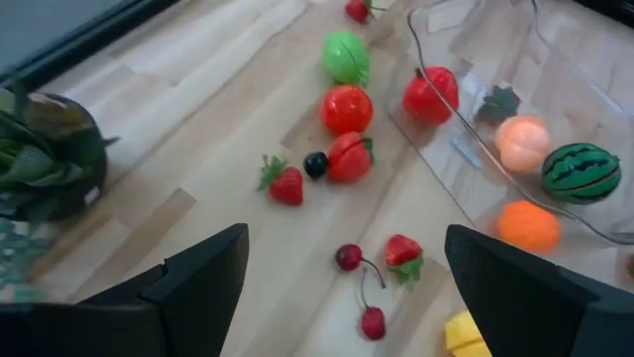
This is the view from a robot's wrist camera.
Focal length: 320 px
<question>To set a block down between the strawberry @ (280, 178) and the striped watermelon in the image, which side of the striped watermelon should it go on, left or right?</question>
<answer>left</answer>
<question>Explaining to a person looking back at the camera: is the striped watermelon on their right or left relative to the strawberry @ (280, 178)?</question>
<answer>left</answer>
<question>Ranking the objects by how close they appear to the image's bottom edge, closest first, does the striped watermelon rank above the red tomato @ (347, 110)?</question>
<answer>yes</answer>
